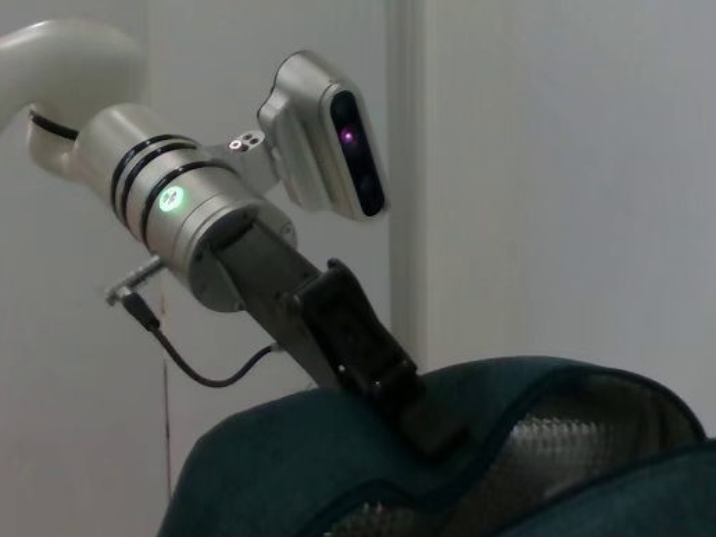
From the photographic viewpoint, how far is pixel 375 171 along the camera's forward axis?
1.593ft

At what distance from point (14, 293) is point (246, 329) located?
37.8cm

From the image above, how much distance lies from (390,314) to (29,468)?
66.2cm

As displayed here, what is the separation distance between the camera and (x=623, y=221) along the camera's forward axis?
2.356 feet

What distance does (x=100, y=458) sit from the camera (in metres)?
1.485

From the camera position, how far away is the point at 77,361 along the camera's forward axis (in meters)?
1.457

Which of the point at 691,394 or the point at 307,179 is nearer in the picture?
the point at 307,179

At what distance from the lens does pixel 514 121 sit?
3.008 ft

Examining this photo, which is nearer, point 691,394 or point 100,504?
point 691,394

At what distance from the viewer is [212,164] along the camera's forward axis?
0.454m

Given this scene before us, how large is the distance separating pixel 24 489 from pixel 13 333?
0.878ft

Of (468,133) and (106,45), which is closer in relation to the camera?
(106,45)

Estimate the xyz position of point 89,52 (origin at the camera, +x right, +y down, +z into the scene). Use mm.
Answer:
(-159, -128, 514)

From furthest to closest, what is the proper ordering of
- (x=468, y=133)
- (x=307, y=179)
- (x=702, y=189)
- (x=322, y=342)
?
1. (x=468, y=133)
2. (x=702, y=189)
3. (x=307, y=179)
4. (x=322, y=342)

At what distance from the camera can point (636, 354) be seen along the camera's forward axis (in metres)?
0.708

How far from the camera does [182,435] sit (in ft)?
4.934

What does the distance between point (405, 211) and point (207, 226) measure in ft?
3.091

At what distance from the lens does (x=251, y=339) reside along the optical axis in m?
1.491

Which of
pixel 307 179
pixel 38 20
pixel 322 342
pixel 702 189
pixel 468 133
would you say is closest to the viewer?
pixel 322 342

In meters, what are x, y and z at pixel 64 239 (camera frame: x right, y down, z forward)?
(-0.483, -0.048, 1.425)

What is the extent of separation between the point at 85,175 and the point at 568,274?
47.9 cm

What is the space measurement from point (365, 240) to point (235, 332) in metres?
0.281

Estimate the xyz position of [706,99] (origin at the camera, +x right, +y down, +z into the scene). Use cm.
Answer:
(25.6, -12.5, 61.1)
